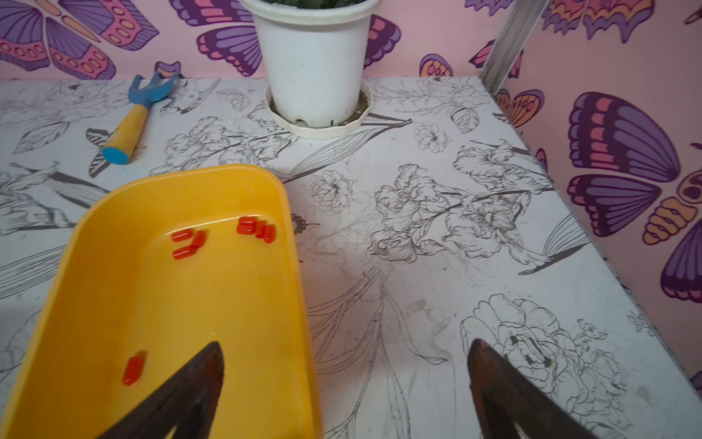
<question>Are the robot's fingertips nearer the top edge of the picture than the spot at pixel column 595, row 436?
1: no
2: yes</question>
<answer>2</answer>
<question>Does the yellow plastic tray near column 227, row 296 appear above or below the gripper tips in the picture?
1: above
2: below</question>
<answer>1</answer>
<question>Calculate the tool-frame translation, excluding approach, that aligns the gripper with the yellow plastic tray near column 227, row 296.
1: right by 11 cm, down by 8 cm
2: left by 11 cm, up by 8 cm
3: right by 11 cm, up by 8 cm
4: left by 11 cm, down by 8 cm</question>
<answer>4</answer>
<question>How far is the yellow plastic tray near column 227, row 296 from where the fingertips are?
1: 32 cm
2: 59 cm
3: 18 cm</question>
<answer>3</answer>
